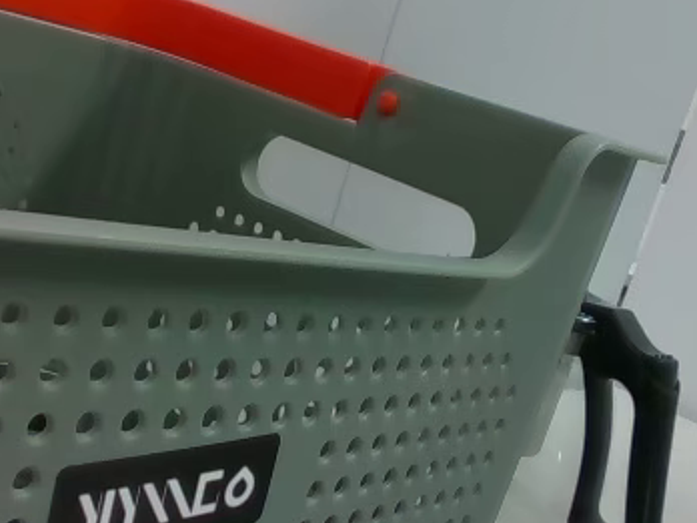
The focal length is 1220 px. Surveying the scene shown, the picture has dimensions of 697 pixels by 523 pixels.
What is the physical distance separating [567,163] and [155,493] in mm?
138

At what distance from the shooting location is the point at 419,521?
0.327 m

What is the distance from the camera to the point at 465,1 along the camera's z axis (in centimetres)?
68.0

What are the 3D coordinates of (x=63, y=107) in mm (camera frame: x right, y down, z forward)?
(-113, -61, 487)

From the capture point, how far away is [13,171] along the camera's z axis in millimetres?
481

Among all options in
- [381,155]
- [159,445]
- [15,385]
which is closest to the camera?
[15,385]

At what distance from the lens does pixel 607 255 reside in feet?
3.155

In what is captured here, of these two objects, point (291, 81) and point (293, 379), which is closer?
point (293, 379)

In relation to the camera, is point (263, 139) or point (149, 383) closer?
point (149, 383)

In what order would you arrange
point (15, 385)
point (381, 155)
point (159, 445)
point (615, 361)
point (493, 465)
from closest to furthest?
point (15, 385) → point (159, 445) → point (493, 465) → point (381, 155) → point (615, 361)

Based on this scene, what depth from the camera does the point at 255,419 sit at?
10.01 inches

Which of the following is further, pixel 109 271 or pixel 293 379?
pixel 293 379

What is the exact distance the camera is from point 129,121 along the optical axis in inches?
19.60

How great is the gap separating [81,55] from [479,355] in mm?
241

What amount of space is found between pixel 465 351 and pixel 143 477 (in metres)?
0.106

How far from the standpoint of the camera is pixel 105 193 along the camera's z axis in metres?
0.501

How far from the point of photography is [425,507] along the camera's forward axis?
326mm

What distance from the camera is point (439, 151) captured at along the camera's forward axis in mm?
426

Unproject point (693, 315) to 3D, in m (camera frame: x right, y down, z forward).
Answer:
(0.268, 0.042, 0.950)

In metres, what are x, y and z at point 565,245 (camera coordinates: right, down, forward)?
(0.059, -0.004, 0.332)

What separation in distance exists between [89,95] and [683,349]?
1.986 feet

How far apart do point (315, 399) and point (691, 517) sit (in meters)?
0.491

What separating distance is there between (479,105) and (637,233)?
1.925ft
